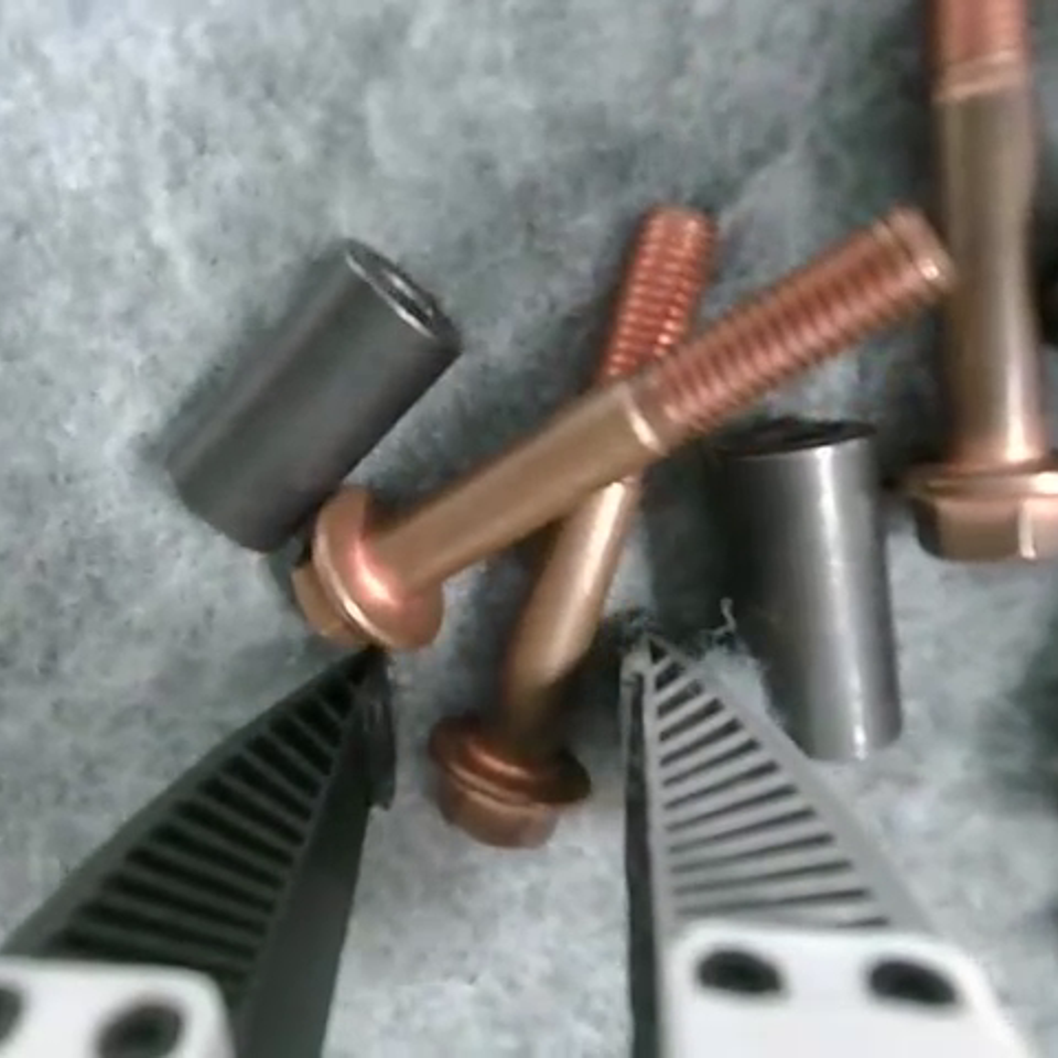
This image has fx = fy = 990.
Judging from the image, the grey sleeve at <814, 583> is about 36 mm long.
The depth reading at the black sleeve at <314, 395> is 108 mm.
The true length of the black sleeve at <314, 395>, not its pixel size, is 36 mm.
